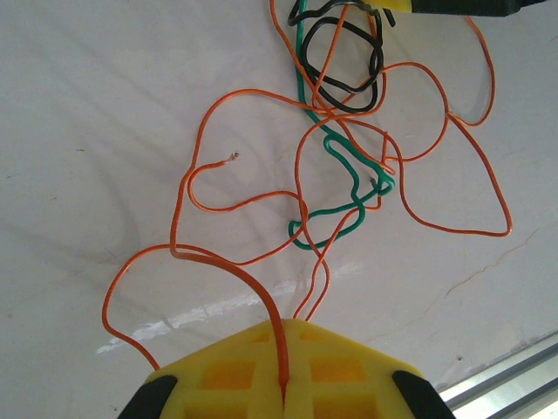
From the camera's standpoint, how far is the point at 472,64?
0.693 feet

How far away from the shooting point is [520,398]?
10.08 inches

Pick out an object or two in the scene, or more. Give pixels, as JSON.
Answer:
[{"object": "green wire", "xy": [351, 228]}, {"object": "black wire", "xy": [349, 87]}, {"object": "orange wire", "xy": [271, 305]}]

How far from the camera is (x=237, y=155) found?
0.161 metres

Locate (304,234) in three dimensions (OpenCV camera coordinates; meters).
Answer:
(0.013, 0.013, 0.177)

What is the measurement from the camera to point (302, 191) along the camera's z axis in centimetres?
17.5

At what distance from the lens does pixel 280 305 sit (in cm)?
17.6

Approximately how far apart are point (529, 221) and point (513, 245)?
0.075ft

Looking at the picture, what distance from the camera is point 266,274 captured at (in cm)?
17.1

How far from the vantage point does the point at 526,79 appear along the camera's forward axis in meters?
0.230

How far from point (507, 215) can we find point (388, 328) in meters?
0.119

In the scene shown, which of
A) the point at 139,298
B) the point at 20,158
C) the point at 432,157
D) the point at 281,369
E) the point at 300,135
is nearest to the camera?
the point at 281,369

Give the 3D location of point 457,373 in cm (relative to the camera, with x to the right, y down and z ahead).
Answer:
(12.0, 11.1, 23.0)

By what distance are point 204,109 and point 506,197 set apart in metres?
0.209

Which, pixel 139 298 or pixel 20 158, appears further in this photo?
pixel 139 298

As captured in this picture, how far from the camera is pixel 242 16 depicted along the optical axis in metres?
0.156

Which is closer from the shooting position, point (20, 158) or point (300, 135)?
point (20, 158)

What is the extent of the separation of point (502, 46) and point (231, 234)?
0.211 metres
